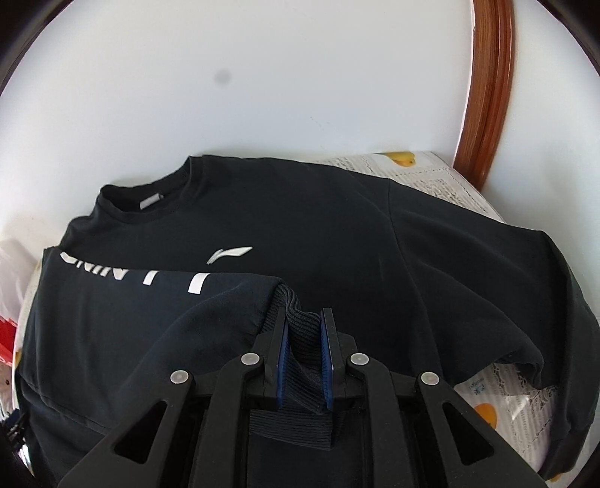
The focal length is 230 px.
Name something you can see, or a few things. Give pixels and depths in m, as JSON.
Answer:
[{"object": "black sweatshirt", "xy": [337, 233], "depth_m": 0.211}]

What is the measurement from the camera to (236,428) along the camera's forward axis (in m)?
0.046

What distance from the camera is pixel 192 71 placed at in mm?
212

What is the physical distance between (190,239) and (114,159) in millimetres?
238

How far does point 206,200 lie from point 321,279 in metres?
0.187

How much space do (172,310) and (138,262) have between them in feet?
0.365

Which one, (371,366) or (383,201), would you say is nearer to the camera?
(371,366)

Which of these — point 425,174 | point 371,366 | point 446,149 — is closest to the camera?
point 371,366

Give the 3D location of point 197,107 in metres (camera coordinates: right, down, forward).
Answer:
(-0.151, -0.211, 0.257)

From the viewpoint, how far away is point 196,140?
295mm

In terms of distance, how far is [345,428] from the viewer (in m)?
0.107

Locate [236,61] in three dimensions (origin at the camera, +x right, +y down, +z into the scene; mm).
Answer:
(-91, -261, 219)

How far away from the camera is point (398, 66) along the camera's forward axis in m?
0.254

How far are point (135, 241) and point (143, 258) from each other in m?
0.042

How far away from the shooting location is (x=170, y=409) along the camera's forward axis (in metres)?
0.049

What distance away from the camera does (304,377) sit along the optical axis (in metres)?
0.110

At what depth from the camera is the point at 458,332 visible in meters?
0.135

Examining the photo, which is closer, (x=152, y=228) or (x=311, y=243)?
(x=311, y=243)
